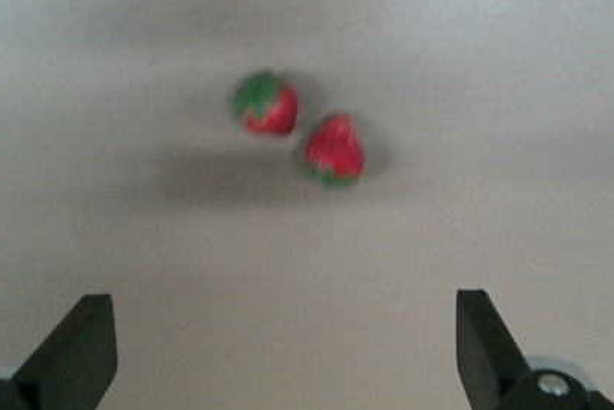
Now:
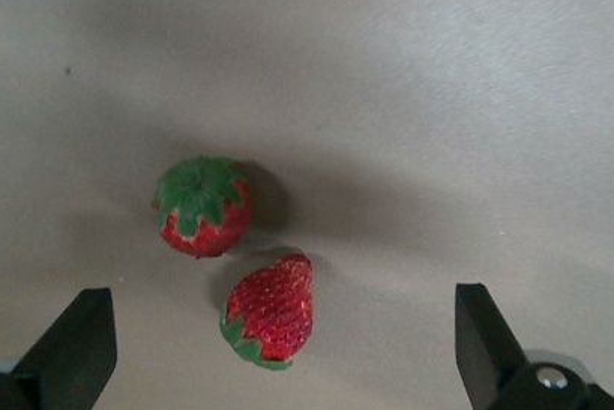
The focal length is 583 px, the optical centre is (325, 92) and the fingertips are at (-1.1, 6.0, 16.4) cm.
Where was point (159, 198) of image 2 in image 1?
[236, 109]
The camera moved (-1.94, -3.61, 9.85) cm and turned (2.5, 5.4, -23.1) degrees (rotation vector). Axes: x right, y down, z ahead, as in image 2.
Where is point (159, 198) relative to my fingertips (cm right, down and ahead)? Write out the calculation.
In image 1: (236, 109)
Lens distortion: small
Corrected for the turn = (236, 109) rotated by (-2.5, -5.4, 23.1) degrees = (176, 86)
Shift in y = 86 − 198 = -112 px
Pixels from centre = 86 − 92 = -6 px
Depth = (focal length × move down − pixels from centre × move ahead) / shift = (583 × (-3.61) − (-6) × 9.85) / (-112) = (-2104.63 − (-59.1)) / (-112) = -2045.53 / (-112) = 18.3 cm
Right of the camera = (x − centre x) × depth / focal length = (159 − 325) × 18.3 / 583 = -5.2 cm
Down from the camera = (y − centre y) × depth / focal length = (198 − 92) × 18.3 / 583 = 3.3 cm
From the fingertips = (right, down, depth) − fingertips = (-5.2, 3.3, 18.3) − (-1.1, 6.0, 16.4) = (-4.1, -2.7, 1.9) cm
Is that point where the fingertips would close? no
